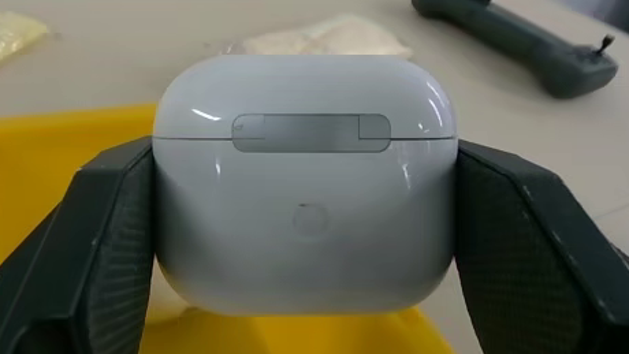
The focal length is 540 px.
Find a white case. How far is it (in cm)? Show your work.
Position in the image: (305, 185)
Edge pixels: (157, 185), (453, 185)
Apparent size = 453 - 157 = 296 px
True size: about 4.9 cm
Distance from the camera = focal length * true size / apparent size = 540 * 4.9 / 296 = 8.9 cm
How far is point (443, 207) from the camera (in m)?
0.088
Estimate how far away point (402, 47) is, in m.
0.521
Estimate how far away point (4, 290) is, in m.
0.061
